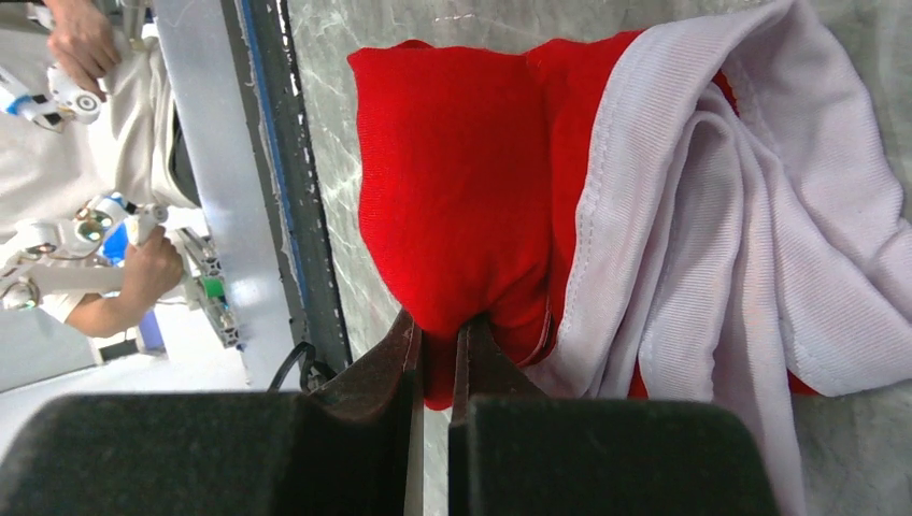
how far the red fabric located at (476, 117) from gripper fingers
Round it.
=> 7 centimeters.
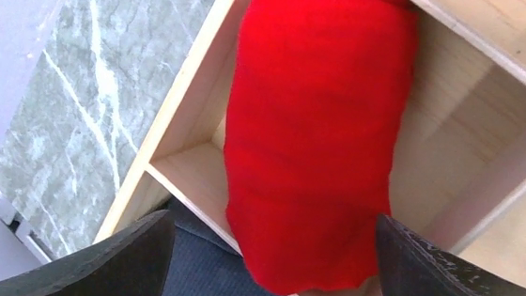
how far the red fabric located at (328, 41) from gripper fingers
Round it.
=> 7 centimeters.
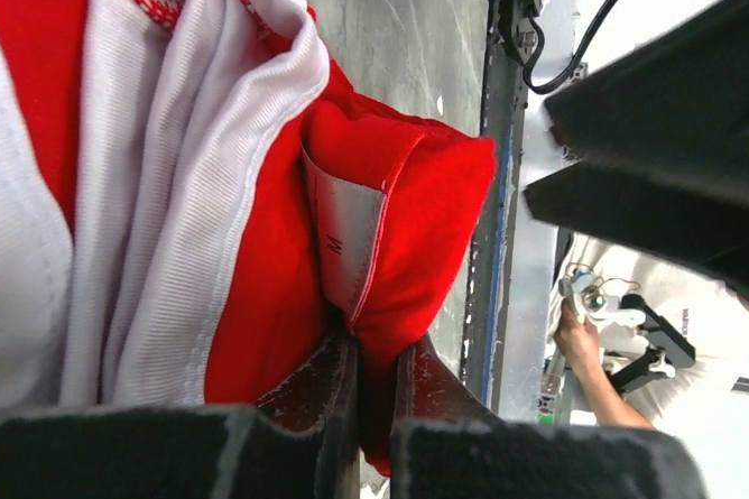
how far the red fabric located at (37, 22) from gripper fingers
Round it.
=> 11 centimeters.
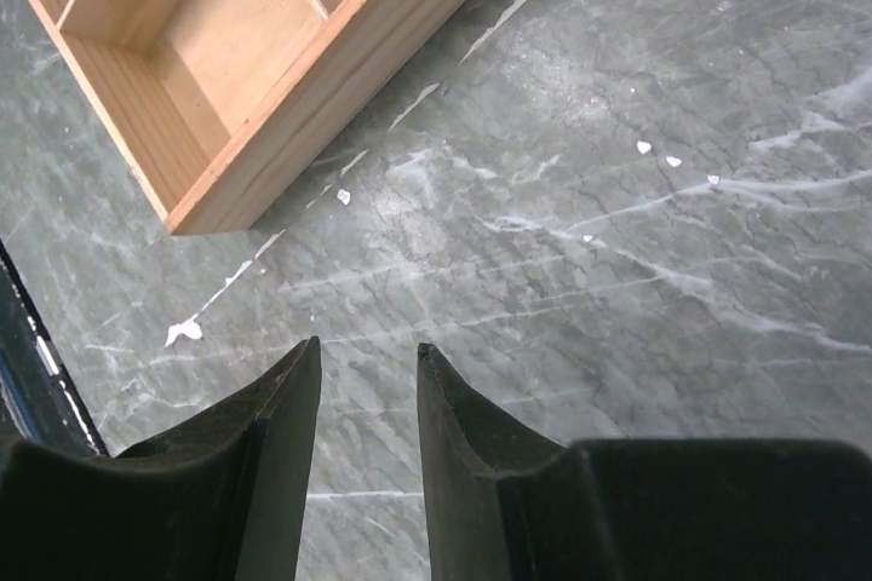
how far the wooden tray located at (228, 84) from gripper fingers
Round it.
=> 17 centimeters.
